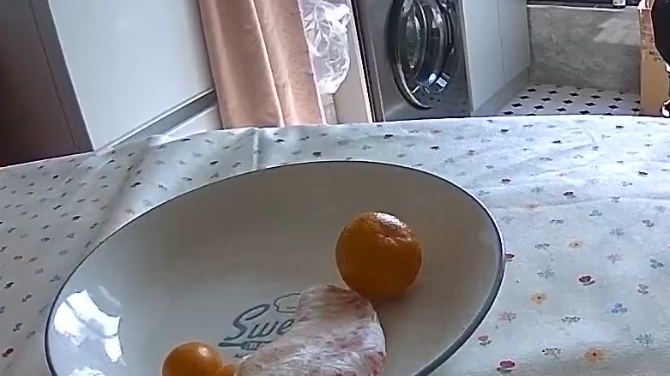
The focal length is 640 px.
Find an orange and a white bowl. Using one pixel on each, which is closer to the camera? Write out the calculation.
Orange: at (377, 256), depth ≈ 29.2 cm
White bowl: at (216, 268), depth ≈ 34.4 cm
Compare the depths: 29.2 < 34.4
Answer: orange
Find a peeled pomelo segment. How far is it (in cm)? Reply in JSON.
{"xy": [325, 365], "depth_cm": 22.7}
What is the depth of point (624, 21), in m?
2.42
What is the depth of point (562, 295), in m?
0.29
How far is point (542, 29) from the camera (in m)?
2.65
